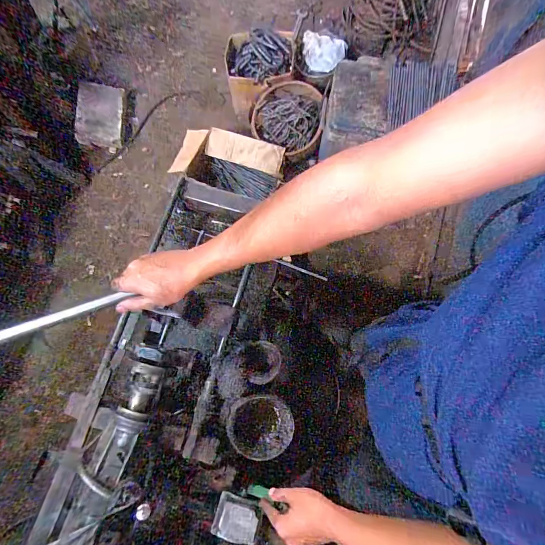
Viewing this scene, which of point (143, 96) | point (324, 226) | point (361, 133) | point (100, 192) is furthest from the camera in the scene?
point (143, 96)

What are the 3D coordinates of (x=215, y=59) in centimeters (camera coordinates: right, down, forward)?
(-31.9, -118.7, 186.2)

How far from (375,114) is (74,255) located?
1302 mm

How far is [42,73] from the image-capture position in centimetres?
148.2

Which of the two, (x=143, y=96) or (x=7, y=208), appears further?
(x=143, y=96)

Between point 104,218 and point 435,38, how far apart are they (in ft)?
6.25

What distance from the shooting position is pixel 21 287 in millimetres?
1263

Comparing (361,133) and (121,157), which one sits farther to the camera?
(121,157)

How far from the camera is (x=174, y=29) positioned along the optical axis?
5.974ft

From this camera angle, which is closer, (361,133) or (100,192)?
(361,133)

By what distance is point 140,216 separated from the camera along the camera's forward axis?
1518 mm

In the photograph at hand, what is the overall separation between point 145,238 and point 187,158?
1.319 feet

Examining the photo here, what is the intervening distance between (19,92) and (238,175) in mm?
1005

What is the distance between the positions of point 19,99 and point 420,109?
5.470 feet

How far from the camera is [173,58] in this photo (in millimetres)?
1823

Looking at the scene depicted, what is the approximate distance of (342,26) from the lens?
5.568 feet

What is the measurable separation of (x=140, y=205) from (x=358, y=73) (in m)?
1.05

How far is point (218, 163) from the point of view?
1.44m

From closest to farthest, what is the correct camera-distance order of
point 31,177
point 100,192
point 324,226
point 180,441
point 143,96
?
point 324,226 < point 180,441 < point 31,177 < point 100,192 < point 143,96

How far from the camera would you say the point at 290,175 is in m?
1.49

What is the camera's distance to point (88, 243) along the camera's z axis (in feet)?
4.67

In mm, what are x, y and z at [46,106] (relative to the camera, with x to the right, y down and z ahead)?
(-1039, -762, 1539)

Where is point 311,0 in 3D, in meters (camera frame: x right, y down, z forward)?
(0.215, -1.483, 1.824)
